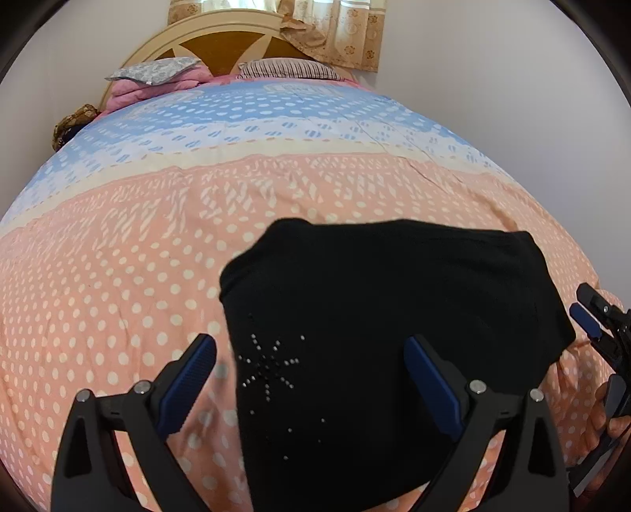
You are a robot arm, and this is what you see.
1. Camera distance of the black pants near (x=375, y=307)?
12 cm
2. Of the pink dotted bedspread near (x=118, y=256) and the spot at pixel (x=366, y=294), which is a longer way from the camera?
The pink dotted bedspread near (x=118, y=256)
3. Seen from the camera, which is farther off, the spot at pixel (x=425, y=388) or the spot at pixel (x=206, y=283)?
The spot at pixel (x=206, y=283)
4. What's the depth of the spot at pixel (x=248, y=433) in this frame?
9 cm
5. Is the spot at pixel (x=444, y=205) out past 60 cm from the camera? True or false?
False
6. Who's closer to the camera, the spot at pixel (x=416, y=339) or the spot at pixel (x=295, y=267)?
The spot at pixel (x=416, y=339)
